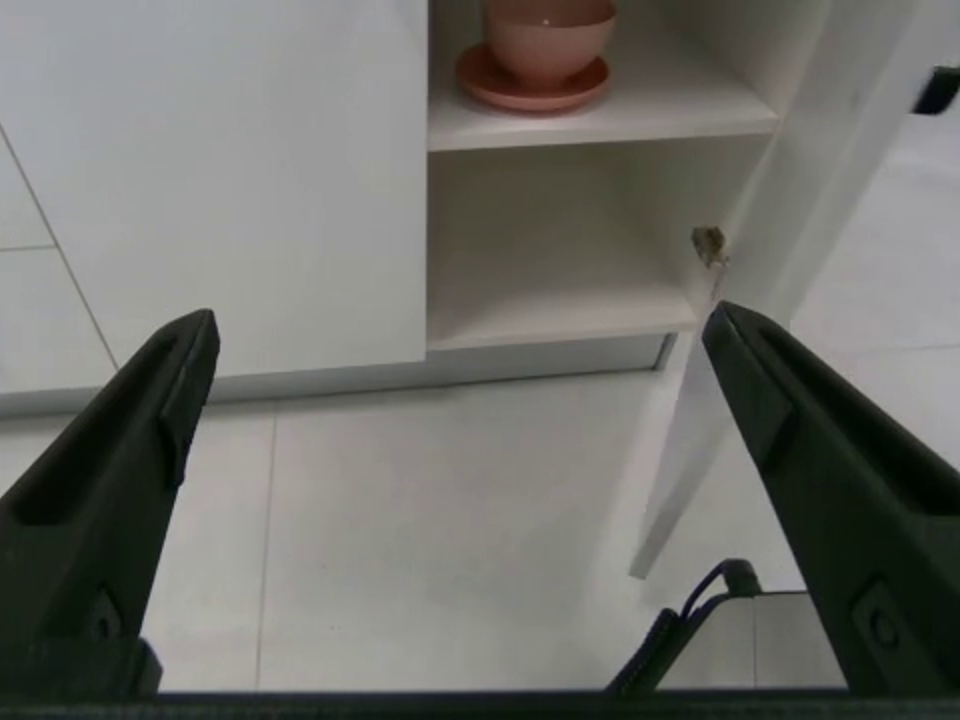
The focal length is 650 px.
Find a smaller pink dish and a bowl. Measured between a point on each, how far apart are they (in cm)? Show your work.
Smaller pink dish: at (495, 89), depth ≈ 68.9 cm
Bowl: at (545, 33), depth ≈ 65.4 cm
Offset across the image ≈ 6.3 cm
Depth offset = 68.9 − 65.4 = 3.5 cm
Total distance = √(offset across the image² + depth offset²) = √(6.3² + 3.5²) = 7.2 cm
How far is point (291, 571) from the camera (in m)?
0.758
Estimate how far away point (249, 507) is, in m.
0.813
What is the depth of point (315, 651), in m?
0.699
